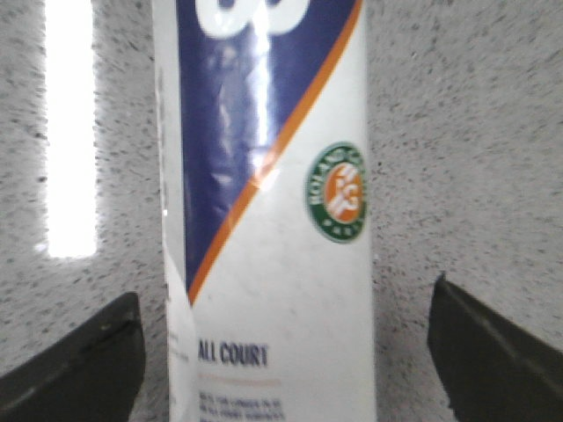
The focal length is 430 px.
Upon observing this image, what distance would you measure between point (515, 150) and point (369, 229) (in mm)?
164

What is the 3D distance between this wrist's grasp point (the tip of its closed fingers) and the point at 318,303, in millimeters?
29

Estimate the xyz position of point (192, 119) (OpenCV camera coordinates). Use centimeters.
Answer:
(-1.8, -1.7, 9.0)

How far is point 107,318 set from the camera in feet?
0.32

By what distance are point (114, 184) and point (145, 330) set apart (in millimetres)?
61

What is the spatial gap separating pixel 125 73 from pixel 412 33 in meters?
0.13

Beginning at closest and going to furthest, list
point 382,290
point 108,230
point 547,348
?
point 547,348 → point 108,230 → point 382,290

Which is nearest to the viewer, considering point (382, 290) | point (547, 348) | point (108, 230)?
point (547, 348)

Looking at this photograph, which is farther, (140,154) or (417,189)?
(417,189)

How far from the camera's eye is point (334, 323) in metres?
0.09

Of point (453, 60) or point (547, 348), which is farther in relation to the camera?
point (453, 60)

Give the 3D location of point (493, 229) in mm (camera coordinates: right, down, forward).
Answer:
(108, 14, 220)

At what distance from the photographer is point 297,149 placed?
0.288 feet

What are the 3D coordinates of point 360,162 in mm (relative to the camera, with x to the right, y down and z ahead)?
(18, -8, 94)

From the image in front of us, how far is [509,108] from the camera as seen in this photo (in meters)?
0.22

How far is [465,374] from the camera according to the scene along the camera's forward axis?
97 mm

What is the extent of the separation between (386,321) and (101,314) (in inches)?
5.66

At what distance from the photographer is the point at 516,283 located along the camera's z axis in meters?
0.23

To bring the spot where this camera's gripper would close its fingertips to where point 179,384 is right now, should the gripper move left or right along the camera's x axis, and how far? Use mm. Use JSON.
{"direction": "left", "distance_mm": 25}

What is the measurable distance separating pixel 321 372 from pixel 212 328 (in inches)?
0.96

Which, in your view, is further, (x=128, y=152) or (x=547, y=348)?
(x=128, y=152)

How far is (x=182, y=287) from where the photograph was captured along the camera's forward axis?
0.09 m

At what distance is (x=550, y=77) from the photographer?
0.746ft

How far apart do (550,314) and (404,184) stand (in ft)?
0.36

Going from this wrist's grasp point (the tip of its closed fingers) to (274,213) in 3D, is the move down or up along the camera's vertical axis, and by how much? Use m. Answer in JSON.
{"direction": "up", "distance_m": 0.029}

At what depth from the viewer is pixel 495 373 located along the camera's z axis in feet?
0.28

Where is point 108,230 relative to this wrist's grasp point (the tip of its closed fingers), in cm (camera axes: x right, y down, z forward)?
(-7.1, -2.0, 5.7)
